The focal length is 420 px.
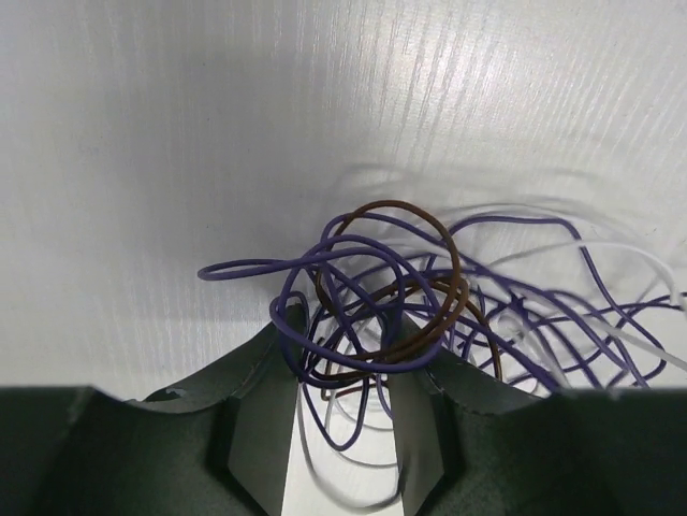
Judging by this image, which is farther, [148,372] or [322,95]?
[148,372]

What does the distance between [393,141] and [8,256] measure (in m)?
0.120

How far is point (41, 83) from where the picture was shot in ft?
0.336

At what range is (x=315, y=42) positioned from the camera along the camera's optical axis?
0.105m

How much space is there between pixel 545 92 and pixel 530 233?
46mm

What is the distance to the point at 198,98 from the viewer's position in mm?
109

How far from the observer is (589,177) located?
0.446 feet

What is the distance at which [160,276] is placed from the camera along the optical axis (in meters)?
0.135

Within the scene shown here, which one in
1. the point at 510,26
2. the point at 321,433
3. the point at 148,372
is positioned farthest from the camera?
the point at 321,433

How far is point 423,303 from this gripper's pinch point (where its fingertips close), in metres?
0.030

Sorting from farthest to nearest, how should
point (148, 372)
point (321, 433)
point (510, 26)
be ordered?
point (321, 433), point (148, 372), point (510, 26)

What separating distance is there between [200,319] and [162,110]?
2.76 inches

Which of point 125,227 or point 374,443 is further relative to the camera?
point 374,443

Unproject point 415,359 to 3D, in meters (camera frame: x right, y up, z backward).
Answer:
(0.016, -0.021, -0.095)

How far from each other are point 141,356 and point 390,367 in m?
0.100

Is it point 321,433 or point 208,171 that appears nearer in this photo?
point 208,171

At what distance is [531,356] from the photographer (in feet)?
0.589

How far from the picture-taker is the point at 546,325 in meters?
0.171

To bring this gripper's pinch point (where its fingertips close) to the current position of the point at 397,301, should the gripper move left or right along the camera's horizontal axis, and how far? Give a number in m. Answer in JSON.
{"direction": "right", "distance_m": 0.018}

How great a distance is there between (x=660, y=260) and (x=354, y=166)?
12.5 centimetres

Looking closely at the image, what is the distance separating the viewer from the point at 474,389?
0.248 feet

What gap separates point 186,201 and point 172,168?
0.034 feet

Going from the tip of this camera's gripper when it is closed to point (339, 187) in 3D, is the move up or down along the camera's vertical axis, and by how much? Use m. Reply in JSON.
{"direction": "up", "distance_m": 0.040}

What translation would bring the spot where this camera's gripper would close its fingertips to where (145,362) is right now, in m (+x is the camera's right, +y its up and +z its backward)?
(-0.072, -0.019, -0.004)

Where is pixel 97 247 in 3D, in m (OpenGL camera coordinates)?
(-0.076, 0.005, -0.127)

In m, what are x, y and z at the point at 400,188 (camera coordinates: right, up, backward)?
(0.017, 0.023, -0.129)

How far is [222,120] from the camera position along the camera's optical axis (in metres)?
0.112
